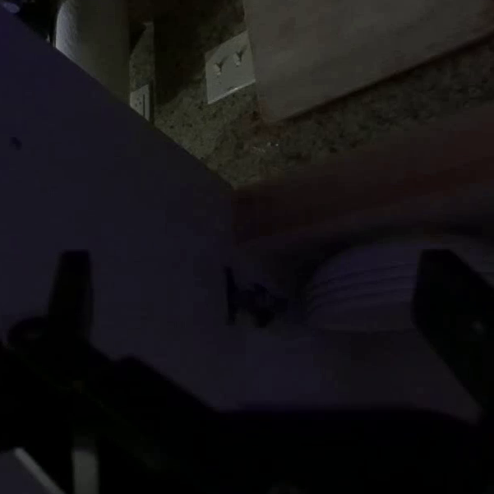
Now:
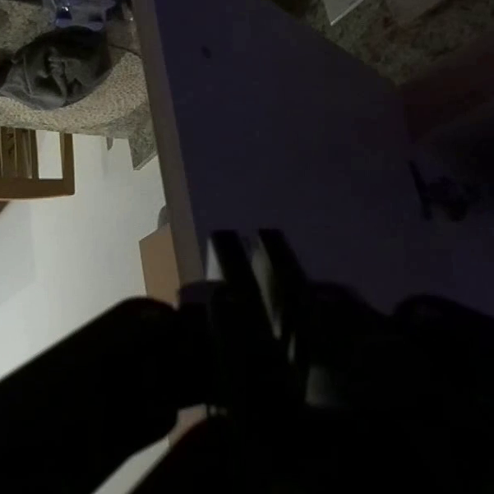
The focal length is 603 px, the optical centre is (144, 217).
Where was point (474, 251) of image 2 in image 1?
[272, 358]
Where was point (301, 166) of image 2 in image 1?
[99, 268]
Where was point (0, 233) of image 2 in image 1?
out of view
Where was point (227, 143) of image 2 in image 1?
[12, 241]
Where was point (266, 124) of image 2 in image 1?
[69, 222]
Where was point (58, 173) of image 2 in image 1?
out of view
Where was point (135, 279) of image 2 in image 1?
out of view
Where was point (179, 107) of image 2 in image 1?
out of view
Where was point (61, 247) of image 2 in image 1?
out of view
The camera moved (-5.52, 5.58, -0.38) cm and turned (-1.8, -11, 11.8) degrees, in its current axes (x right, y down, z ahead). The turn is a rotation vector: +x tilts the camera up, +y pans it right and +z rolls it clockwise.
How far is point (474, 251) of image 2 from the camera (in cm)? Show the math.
Same point in image 1: (272, 358)
Lens distortion: small
Without the rotation = (272, 358) rotated by (1.8, 11, -11.8) degrees = (424, 304)
Disparity in y = 304 − 251 = 53 px
Pixels from centre = 304 − 217 = 87 px
Depth = (focal length × move down − pixels from centre × move ahead) ÷ disparity = (603 × 5.58 − 87 × (-0.38)) ÷ 53 = (3364.74 − (-33.06)) ÷ 53 = 3397.8 ÷ 53 = 64.1 cm
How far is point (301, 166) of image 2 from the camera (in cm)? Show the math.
Same point in image 1: (99, 268)
Lens distortion: small
Without the rotation = (99, 268) rotated by (1.8, 11, -11.8) degrees = (224, 245)
Disparity in y = 245 − 166 = 79 px
Pixels from centre = 245 − 217 = 28 px
Depth = (focal length × move down − pixels from centre × move ahead) ÷ disparity = (603 × 5.58 − 28 × (-0.38)) ÷ 79 = (3364.74 − (-10.64)) ÷ 79 = 3375.38 ÷ 79 = 42.7 cm
